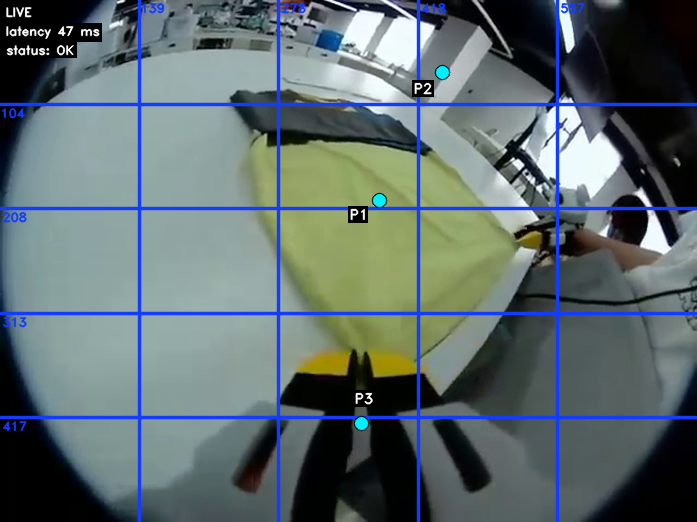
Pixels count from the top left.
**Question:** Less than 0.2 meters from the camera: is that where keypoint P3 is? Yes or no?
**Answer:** Yes.

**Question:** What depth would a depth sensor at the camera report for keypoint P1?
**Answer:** 0.225 meters.

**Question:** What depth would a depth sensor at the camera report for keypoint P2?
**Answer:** 3.086 meters.

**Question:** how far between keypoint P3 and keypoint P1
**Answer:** 0.194 meters.

